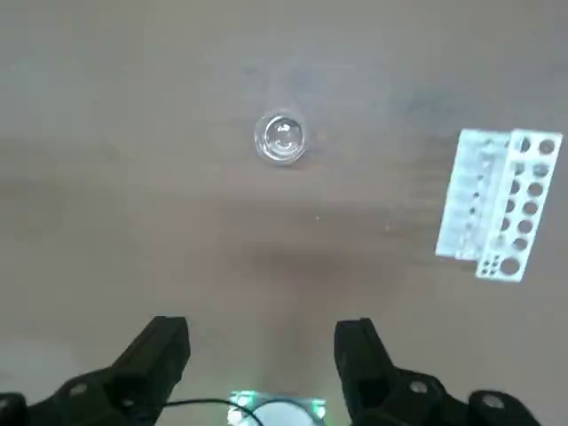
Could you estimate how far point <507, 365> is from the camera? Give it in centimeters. Estimated at 66.3 centimeters.
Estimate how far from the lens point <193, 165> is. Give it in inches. It's about 24.0 inches away.
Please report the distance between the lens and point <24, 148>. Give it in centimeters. 62.0 centimeters from the camera.
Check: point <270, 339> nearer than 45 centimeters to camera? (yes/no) no
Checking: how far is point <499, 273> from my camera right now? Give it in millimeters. I'd say 519 millimeters.
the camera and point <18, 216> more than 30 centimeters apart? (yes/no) yes
